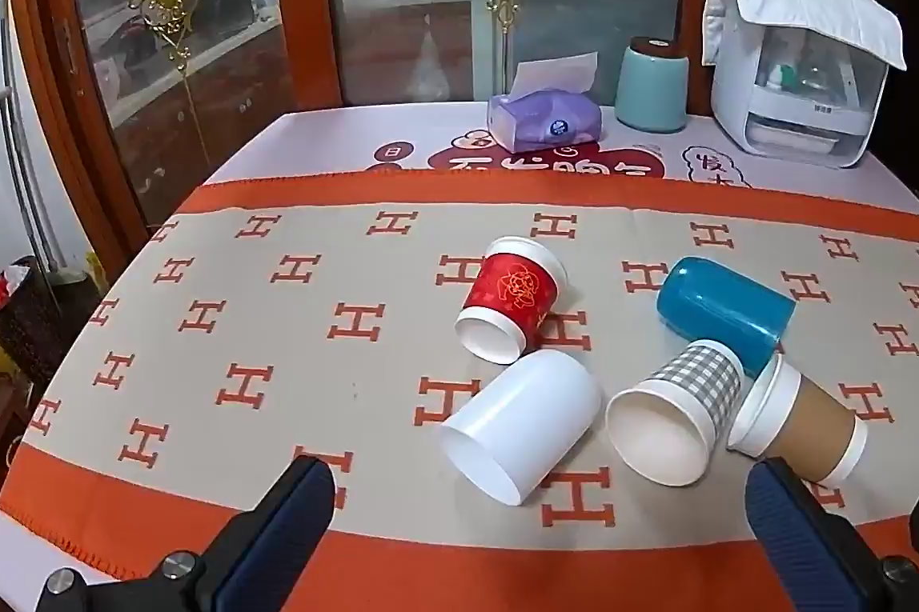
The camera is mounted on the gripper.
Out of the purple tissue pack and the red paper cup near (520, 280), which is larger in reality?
purple tissue pack

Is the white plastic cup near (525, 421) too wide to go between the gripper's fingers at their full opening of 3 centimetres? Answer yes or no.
Yes

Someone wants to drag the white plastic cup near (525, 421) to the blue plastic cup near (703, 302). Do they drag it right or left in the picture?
right

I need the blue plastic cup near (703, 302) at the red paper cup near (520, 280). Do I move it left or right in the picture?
left

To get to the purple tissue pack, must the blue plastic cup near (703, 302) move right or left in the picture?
left

